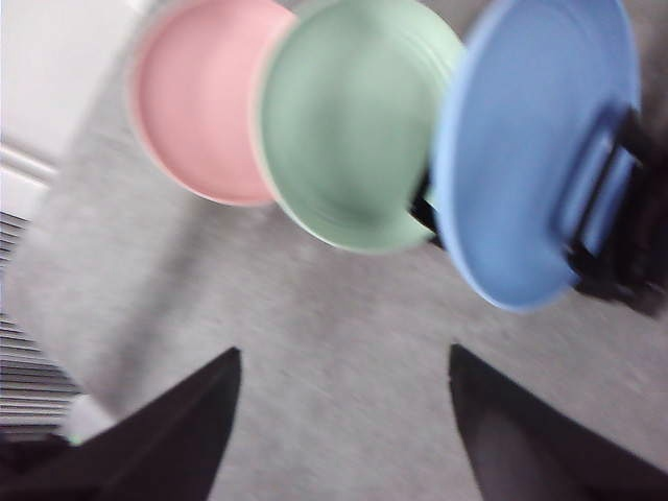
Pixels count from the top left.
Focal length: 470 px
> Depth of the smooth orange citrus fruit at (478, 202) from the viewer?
I don't see any smooth orange citrus fruit in this image.
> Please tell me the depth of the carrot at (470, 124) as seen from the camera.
I'd need a view that shows the carrot, and this one doesn't.
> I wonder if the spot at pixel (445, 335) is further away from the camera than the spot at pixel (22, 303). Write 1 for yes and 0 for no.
0
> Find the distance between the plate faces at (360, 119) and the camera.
Somewhere near 393 mm.
